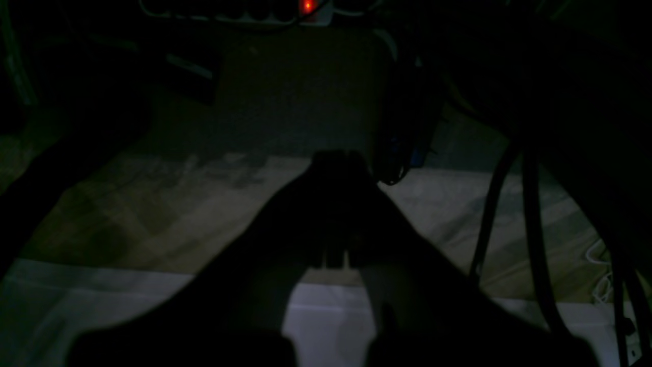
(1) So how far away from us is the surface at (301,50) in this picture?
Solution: around 51.6 cm
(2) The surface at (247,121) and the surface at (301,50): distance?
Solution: around 20.1 cm
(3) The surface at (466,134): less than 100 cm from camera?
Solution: yes
